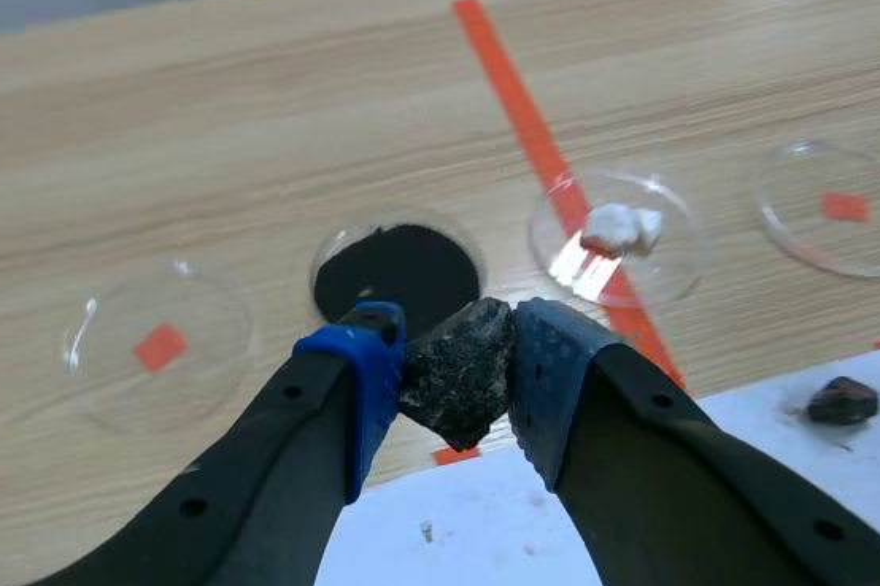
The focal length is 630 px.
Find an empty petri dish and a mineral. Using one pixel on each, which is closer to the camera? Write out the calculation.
Empty petri dish: at (159, 343), depth ≈ 30.6 cm
Mineral: at (459, 356), depth ≈ 14.0 cm
Comparison: 14.0 < 30.6
Closer to the camera: mineral
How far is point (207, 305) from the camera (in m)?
0.316
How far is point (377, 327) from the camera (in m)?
0.131
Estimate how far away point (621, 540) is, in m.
0.105
